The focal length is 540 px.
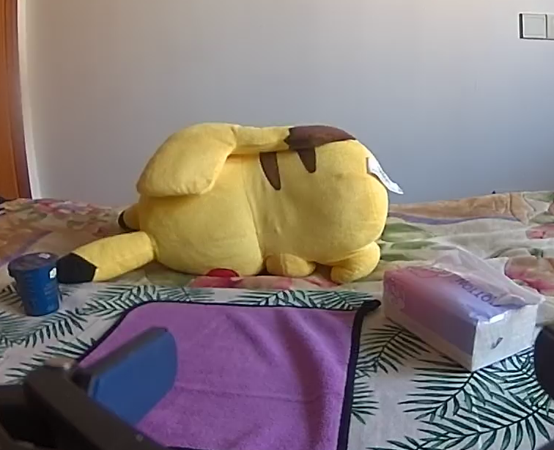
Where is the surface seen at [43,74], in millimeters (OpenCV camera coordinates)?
(-905, -553, 1879)

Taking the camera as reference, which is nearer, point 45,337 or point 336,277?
point 45,337

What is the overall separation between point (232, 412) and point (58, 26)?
182.2 cm

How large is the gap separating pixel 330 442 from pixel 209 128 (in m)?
0.53

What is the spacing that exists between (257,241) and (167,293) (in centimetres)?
15.6

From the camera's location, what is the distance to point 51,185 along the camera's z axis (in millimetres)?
2007

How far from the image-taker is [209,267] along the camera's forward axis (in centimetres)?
76.5

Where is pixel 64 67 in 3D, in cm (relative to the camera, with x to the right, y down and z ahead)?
(-80.7, -56.6, 185.4)

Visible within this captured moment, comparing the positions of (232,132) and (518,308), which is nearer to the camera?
(518,308)

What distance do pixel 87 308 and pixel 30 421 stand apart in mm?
591

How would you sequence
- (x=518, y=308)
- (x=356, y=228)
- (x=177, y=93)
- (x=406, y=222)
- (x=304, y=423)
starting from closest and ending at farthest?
1. (x=304, y=423)
2. (x=518, y=308)
3. (x=356, y=228)
4. (x=406, y=222)
5. (x=177, y=93)

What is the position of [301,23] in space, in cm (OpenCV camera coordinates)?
(6.6, -63.5, 163.8)

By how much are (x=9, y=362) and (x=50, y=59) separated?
64.84 inches

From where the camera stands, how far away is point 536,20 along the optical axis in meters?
1.47

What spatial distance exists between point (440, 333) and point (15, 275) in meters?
0.49

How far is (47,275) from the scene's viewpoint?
0.62 m

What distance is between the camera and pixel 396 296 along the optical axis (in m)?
0.56

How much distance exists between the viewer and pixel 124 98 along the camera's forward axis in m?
1.84

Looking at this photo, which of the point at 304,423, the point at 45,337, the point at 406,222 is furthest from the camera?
the point at 406,222

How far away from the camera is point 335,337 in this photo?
1.766 ft

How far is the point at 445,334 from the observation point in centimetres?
48.6

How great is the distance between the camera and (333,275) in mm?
766

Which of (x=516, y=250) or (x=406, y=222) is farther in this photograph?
(x=406, y=222)
